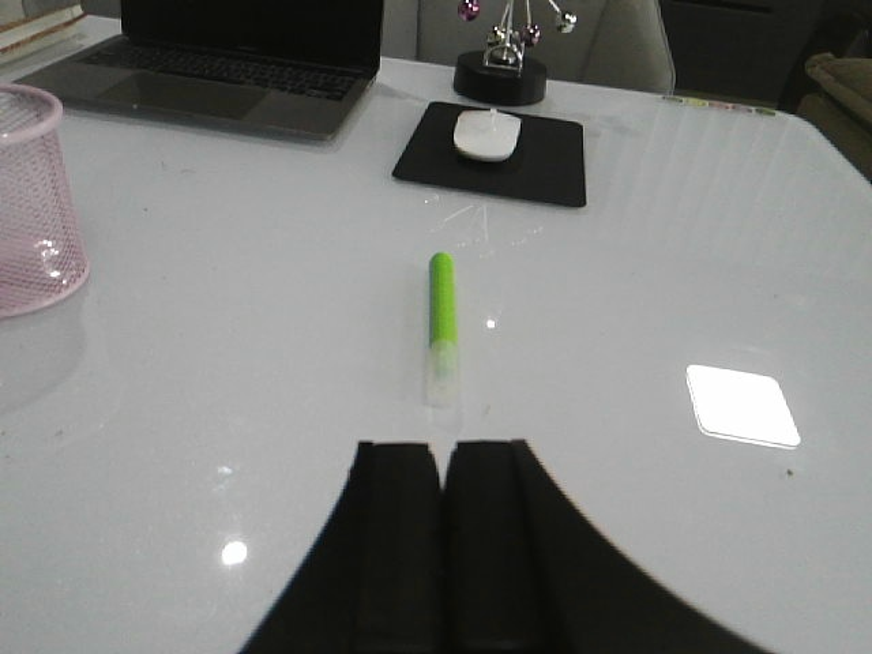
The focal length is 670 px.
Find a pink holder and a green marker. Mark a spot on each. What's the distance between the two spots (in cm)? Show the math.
Pink holder: pixel (34, 198), depth ≈ 35.1 cm
Green marker: pixel (443, 326), depth ≈ 38.2 cm
Offset across the image ≈ 22.3 cm
Depth offset = 38.2 - 35.1 = 3.1 cm
Straight-line distance = sqrt(offset across the image^2 + depth offset^2) = sqrt(22.3^2 + 3.1^2) = 22.5 cm
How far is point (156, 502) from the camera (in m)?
0.283
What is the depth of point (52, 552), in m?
0.260
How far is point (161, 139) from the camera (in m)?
0.580
